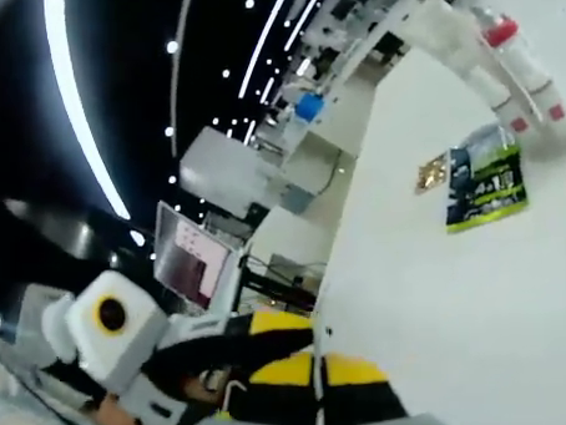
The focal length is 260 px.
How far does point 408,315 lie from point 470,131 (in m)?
0.280

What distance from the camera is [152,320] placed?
159 mm

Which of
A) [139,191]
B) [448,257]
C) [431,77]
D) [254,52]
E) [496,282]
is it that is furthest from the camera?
[254,52]

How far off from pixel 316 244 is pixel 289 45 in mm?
4836

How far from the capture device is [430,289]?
9.96 inches

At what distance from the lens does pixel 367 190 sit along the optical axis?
57.5 centimetres

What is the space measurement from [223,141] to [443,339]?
4.987 metres

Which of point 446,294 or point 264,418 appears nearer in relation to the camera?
point 264,418

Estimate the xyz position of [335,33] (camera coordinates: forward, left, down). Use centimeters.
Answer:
(443.4, -93.3, -378.5)

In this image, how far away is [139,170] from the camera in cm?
369.3

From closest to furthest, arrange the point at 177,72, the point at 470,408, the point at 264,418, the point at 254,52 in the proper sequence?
the point at 264,418, the point at 470,408, the point at 177,72, the point at 254,52

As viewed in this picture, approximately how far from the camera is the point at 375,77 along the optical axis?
8.469 feet

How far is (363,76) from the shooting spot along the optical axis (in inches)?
98.99

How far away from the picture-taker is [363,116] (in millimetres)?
2534

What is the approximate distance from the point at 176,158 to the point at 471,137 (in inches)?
199.70

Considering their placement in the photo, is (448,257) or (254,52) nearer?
(448,257)

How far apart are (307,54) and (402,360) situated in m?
5.956

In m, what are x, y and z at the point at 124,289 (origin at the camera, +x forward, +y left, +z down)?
(0.152, 0.113, 0.049)

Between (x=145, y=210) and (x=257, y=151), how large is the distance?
236.7 cm

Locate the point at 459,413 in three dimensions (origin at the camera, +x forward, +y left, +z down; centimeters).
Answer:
(13.3, -14.4, 16.9)

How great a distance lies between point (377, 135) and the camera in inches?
26.92

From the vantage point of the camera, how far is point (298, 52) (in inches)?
195.20

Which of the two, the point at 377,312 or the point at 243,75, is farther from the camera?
the point at 243,75
